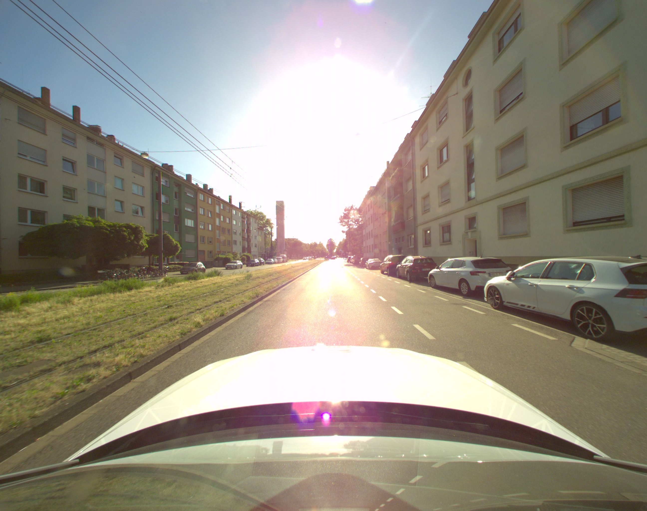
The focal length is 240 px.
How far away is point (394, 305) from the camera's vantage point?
316 inches

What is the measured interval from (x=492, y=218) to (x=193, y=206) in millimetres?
48419

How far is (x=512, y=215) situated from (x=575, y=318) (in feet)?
30.6

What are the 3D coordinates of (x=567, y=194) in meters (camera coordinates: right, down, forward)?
(9.12, -2.25, 9.22)

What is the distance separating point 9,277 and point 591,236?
32.3m

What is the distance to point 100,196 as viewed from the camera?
27.6 metres

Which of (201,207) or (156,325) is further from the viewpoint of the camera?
(201,207)

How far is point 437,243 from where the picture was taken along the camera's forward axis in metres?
20.4

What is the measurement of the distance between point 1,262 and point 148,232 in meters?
16.0

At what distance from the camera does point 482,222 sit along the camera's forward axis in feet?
47.0

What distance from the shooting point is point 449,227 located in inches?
733

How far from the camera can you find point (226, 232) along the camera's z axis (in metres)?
60.6

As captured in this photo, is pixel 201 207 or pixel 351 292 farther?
pixel 201 207

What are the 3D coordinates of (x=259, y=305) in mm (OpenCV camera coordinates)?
(-2380, 1771, 8391)

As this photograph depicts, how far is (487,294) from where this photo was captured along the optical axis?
7328mm

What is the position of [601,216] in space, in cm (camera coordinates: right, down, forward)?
(923, -123, 817)

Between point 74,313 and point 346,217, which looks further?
point 346,217

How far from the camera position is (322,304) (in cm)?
835

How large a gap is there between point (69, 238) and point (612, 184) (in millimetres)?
31743

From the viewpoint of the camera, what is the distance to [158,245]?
2915cm

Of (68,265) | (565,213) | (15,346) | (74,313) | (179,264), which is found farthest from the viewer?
(179,264)

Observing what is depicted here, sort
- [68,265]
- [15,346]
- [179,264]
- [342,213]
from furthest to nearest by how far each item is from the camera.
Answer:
1. [342,213]
2. [179,264]
3. [68,265]
4. [15,346]

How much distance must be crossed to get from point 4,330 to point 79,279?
790 inches
